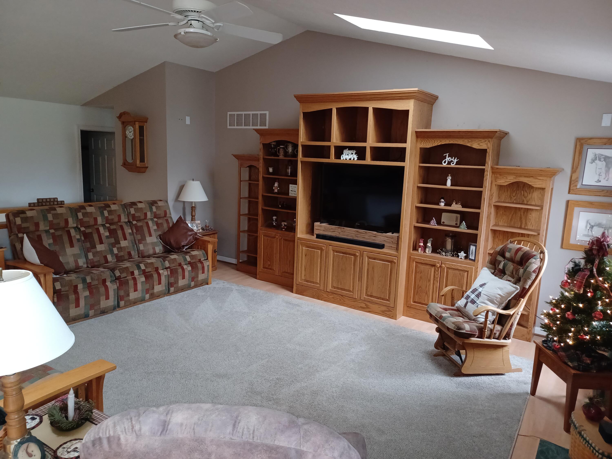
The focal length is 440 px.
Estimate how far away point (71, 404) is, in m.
1.877
